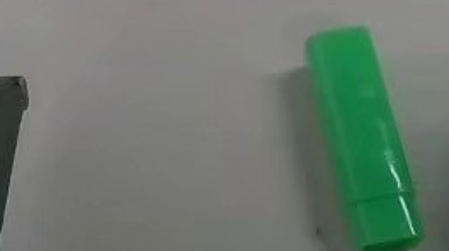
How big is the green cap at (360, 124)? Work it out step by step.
Real span ≈ 3.2 cm
Edges: (337, 29), (391, 250)
Span in pixels = √((391 − 337)² + (250 − 29)²) = 228 px
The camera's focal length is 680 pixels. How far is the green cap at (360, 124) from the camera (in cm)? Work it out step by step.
Distance = focal length × real span / span in pixels = 680 × 3.2 / 228 = 9.5 cm
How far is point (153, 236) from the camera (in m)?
0.095
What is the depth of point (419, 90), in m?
0.103
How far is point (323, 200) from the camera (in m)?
0.096
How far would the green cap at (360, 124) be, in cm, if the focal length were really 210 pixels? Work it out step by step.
Distance = focal length × real span / span in pixels = 210 × 3.2 / 228 = 2.9 cm
